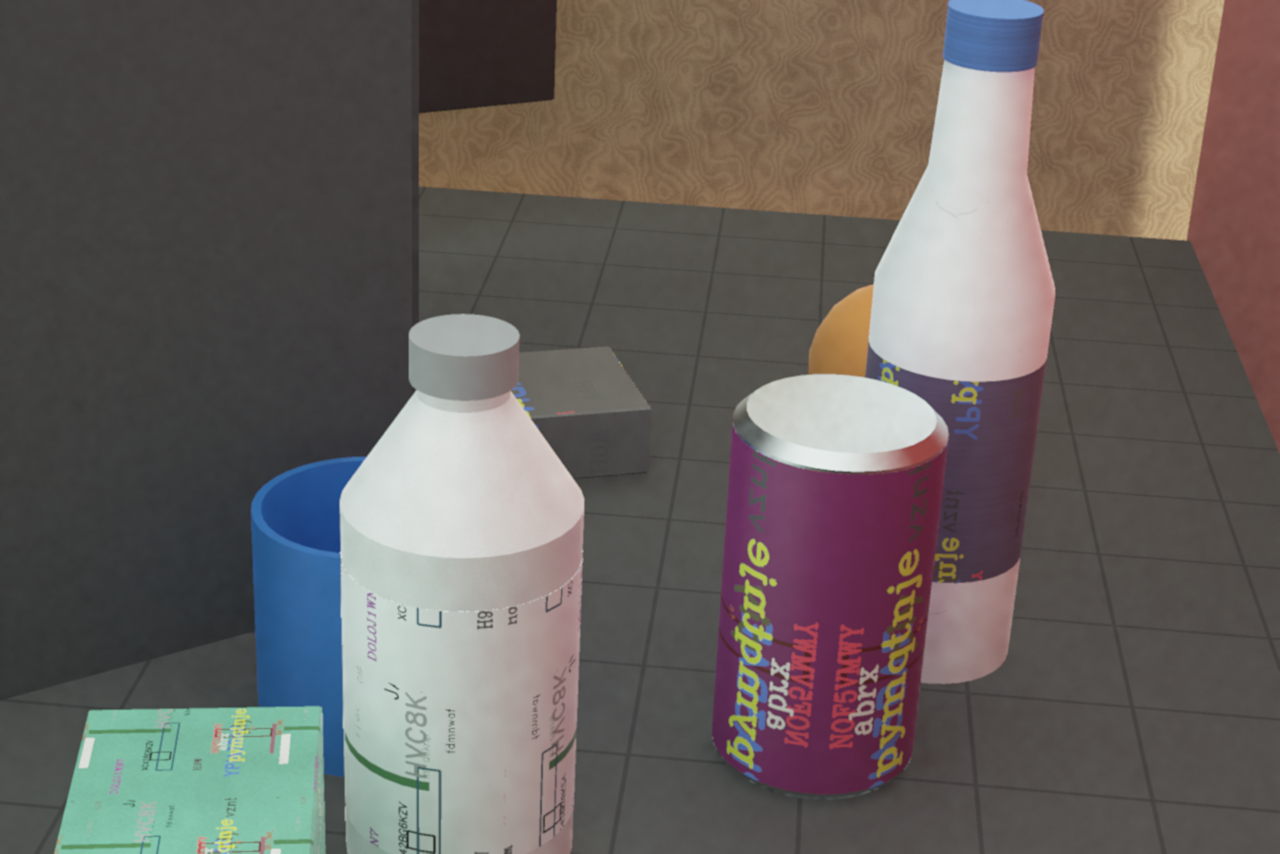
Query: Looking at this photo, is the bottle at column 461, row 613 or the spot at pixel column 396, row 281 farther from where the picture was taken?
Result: The spot at pixel column 396, row 281.
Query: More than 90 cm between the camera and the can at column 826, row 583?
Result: Nope.
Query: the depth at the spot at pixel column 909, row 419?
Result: About 65.2 cm.
